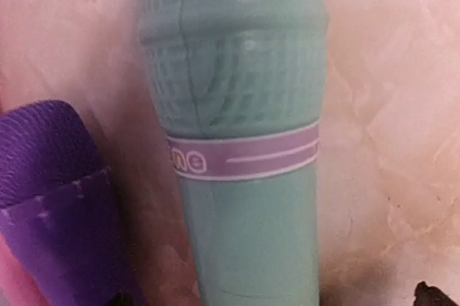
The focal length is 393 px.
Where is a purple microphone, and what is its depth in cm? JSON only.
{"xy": [43, 158], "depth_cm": 10.7}
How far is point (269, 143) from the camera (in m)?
0.09
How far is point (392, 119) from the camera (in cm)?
10.5
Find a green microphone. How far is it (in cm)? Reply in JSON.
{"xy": [232, 74], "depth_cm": 8.1}
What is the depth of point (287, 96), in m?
0.09
